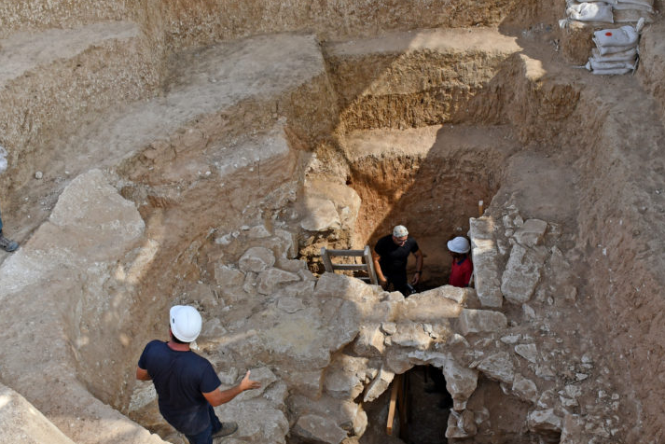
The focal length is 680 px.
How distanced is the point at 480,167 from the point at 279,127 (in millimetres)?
2627

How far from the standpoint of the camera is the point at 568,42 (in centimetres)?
804

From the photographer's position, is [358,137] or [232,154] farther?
[358,137]

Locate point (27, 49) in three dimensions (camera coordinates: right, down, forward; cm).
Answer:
(-307, -174, 711)

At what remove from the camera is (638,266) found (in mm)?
5635

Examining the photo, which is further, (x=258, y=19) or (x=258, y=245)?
(x=258, y=19)

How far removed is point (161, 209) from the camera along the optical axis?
6916mm

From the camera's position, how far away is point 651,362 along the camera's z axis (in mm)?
5147

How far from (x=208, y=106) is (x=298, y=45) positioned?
5.76 feet

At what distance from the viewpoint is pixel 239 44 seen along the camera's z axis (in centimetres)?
881

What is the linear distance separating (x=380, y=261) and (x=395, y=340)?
1.77 m

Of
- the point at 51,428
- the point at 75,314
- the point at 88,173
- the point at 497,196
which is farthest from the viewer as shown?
the point at 497,196

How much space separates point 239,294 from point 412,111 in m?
3.66

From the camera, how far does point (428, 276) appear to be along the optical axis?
9073 mm

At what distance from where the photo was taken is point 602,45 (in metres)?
7.66

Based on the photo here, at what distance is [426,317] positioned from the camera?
20.9 feet

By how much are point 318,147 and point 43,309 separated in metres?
4.14

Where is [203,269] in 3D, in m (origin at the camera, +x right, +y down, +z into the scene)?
(-1.28, 0.47, 6.90)

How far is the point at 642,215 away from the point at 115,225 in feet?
15.4

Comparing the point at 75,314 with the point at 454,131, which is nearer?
the point at 75,314

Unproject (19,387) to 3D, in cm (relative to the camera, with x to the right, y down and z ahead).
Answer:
(-203, 107, 457)

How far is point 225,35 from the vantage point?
8.89 m

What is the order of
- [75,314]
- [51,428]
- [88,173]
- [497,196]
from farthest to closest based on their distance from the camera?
[497,196]
[88,173]
[75,314]
[51,428]
